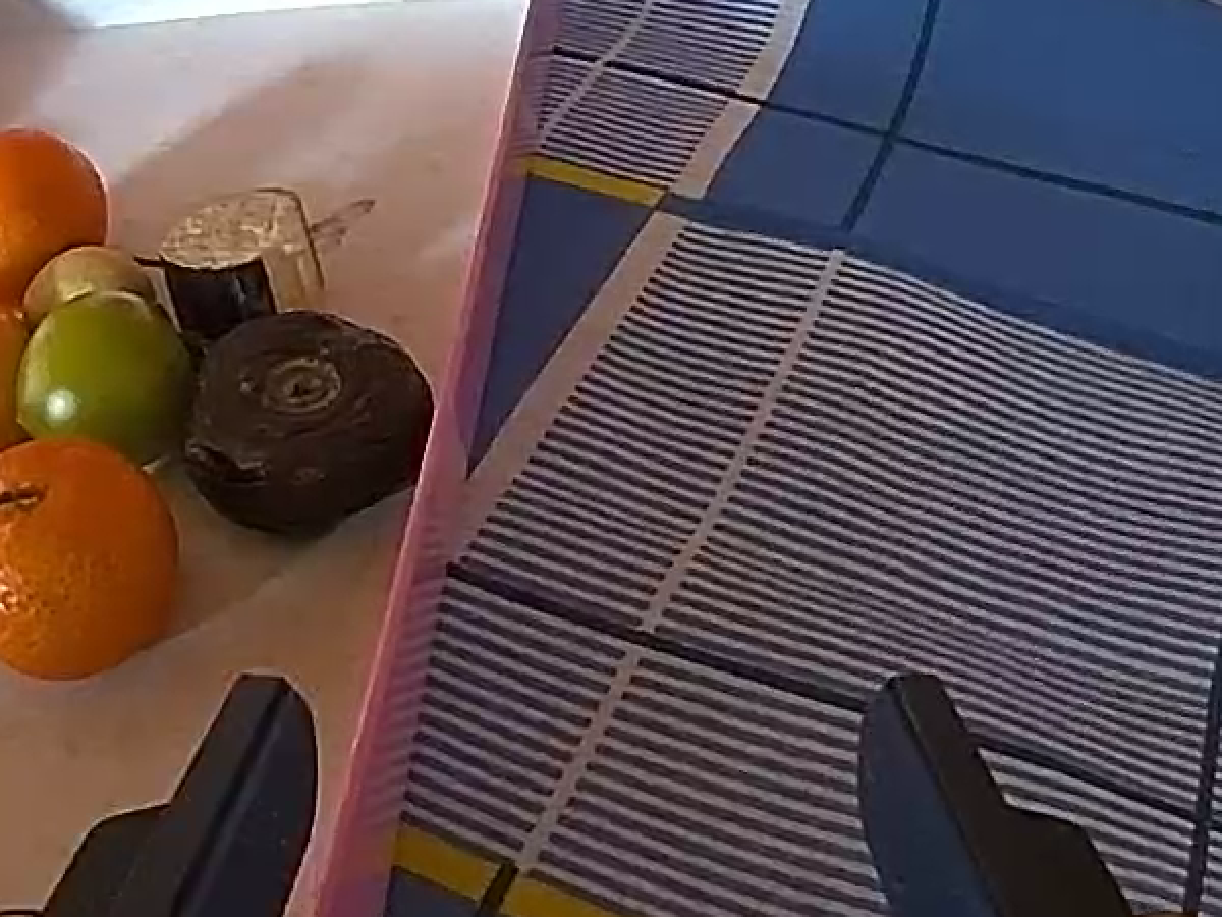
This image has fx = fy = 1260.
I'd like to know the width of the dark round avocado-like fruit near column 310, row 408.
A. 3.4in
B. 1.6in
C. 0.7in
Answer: B. 1.6in
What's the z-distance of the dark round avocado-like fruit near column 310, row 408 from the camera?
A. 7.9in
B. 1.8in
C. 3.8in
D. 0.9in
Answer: A. 7.9in
